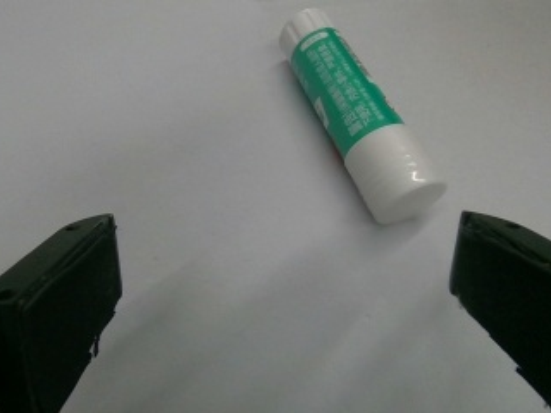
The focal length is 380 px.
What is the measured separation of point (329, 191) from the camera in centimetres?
14.7

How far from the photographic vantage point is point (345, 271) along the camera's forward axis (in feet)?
0.428

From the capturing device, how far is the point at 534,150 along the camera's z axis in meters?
0.169

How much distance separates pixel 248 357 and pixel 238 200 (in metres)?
0.055

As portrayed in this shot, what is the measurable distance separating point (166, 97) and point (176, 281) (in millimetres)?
85

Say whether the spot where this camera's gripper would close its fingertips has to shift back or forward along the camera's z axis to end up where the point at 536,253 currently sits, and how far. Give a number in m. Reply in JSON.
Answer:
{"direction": "back", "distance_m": 0.043}

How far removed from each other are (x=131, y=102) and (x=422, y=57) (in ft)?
0.475

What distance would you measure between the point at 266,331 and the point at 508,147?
13.2 cm

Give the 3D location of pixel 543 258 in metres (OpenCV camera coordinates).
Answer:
(0.047, 0.009, 0.070)

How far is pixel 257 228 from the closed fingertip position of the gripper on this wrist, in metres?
0.022

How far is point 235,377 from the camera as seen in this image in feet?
0.360

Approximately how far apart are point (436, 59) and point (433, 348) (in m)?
0.144

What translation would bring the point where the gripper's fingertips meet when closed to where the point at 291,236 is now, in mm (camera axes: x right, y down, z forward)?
(5, 3, 21)

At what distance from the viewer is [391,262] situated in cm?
13.4

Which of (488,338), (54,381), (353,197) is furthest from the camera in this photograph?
(353,197)

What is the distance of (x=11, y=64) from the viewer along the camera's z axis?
0.535 feet

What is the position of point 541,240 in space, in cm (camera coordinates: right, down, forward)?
(5.1, 0.7, 7.6)

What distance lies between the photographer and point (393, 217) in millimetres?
134

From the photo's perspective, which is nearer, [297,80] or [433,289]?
[433,289]

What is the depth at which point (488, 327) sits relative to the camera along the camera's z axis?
0.083 meters

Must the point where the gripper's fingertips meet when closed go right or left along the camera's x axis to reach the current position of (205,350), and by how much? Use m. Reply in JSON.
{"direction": "left", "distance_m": 0.022}

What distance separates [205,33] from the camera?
0.614 feet

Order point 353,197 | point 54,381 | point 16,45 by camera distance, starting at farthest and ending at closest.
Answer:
1. point 16,45
2. point 353,197
3. point 54,381

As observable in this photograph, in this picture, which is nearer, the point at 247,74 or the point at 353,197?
the point at 353,197

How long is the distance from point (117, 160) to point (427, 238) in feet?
0.398

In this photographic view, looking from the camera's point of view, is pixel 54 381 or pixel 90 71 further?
pixel 90 71

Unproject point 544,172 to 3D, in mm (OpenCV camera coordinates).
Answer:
(112, -14, 164)
